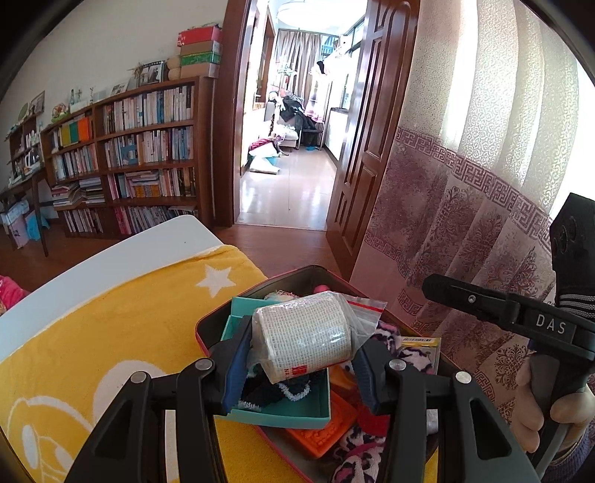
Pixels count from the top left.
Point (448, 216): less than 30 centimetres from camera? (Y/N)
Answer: N
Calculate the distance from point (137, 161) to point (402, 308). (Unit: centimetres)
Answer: Estimated: 162.1 centimetres.
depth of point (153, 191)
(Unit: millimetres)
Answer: I'd say 1232 millimetres.
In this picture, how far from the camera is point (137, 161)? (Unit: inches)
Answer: Around 42.7 inches.
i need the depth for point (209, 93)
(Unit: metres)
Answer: Around 0.979 metres.
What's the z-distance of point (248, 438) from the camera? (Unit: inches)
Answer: It's roughly 6.8 inches from the lens.
